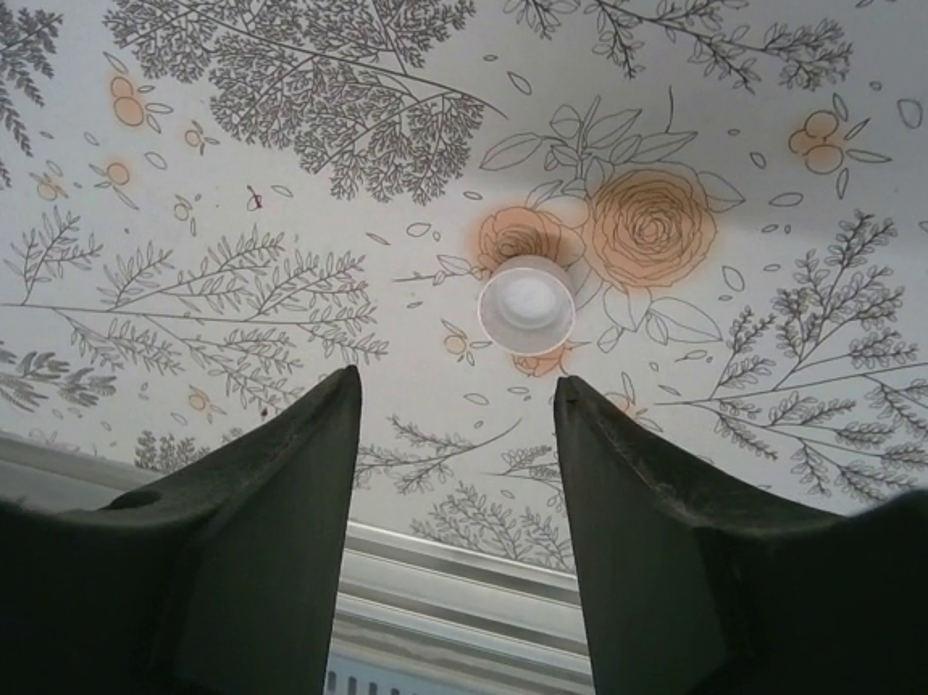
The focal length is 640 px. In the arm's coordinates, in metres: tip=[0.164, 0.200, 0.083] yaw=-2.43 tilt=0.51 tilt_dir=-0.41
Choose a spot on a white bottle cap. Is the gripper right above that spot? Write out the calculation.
White bottle cap: pixel (526, 305)
Spot straight below the gripper: (509, 281)
Offset right in the image ≈ 0.006 m
Offset up in the image ≈ -0.008 m
Image right, in the arm's axes = (cos(yaw), sin(yaw)) = (cos(-2.43), sin(-2.43)) = (-0.757, -0.653)
Image up, in the arm's axes = (-sin(yaw), cos(yaw)) = (0.653, -0.757)
Move = offset right * image right + offset up * image up = 0.006 * (-0.757, -0.653) + (-0.008) * (0.653, -0.757) = (-0.010, 0.002) m
New position = tip + move = (0.164, 0.200) + (-0.010, 0.002) = (0.154, 0.202) m
Distance to move = sqrt((-0.010)^2 + 0.002^2) = 0.010 m
Lined up (within 0.02 m)? 0.010 < 0.02, so yes
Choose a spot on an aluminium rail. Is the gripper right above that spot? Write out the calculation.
Aluminium rail: pixel (462, 599)
Spot straight below the gripper: (509, 281)
Offset right in the image ≈ -0.017 m
Offset up in the image ≈ -0.157 m
Image right, in the arm's axes = (cos(yaw), sin(yaw)) = (cos(-2.43), sin(-2.43)) = (-0.757, -0.653)
Image up, in the arm's axes = (-sin(yaw), cos(yaw)) = (0.653, -0.757)
Move = offset right * image right + offset up * image up = -0.017 * (-0.757, -0.653) + (-0.157) * (0.653, -0.757) = (-0.090, 0.130) m
New position = tip + move = (0.164, 0.200) + (-0.090, 0.130) = (0.074, 0.330) m
Distance to move = sqrt((-0.090)^2 + 0.130^2) = 0.158 m
Lined up (within 0.02 m)? 0.158 >= 0.02, so no
